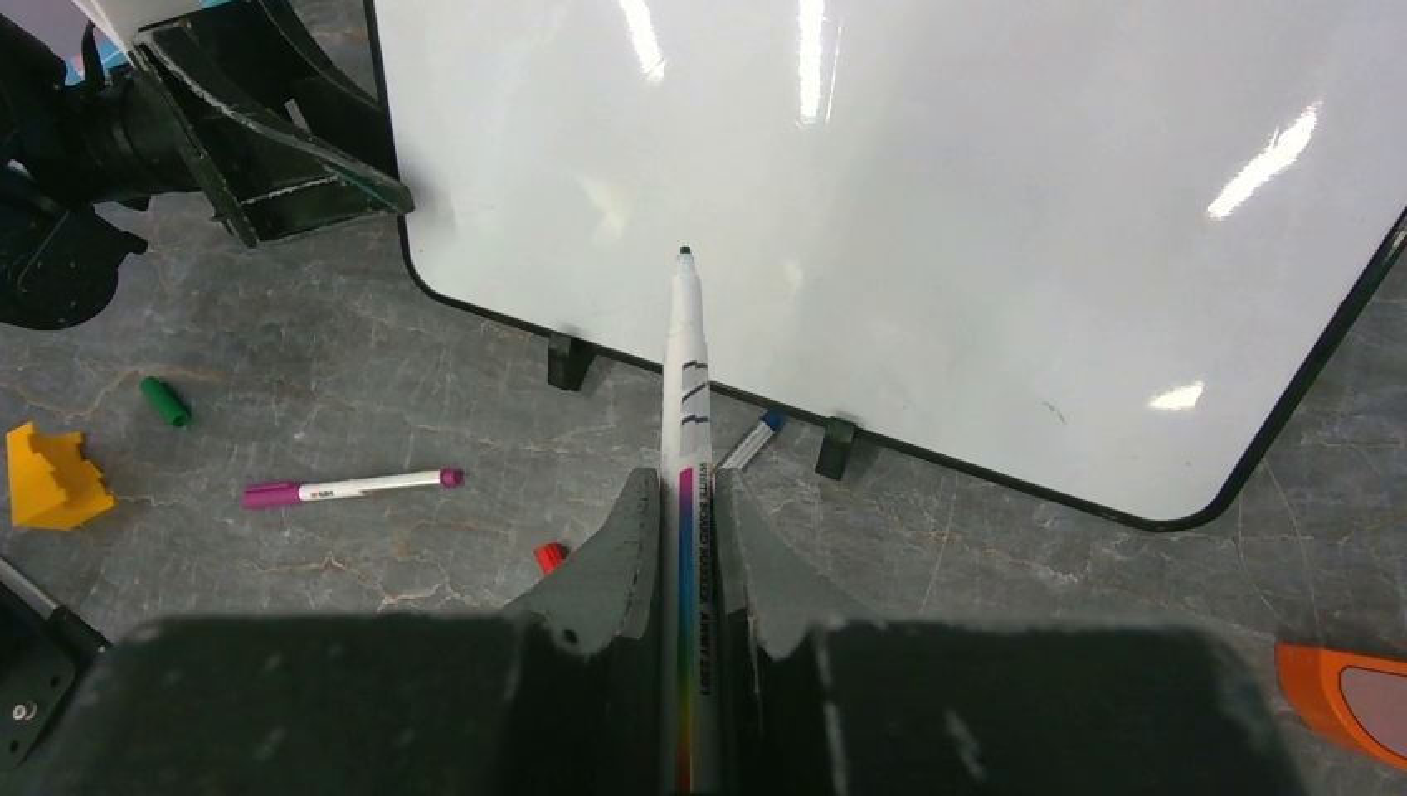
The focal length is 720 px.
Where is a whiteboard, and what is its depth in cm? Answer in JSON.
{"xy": [1032, 211], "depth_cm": 26.2}
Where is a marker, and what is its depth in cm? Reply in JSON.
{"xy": [286, 493], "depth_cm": 42.0}
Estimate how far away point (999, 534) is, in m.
0.334
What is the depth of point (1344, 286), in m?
0.239
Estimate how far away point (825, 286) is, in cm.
31.0
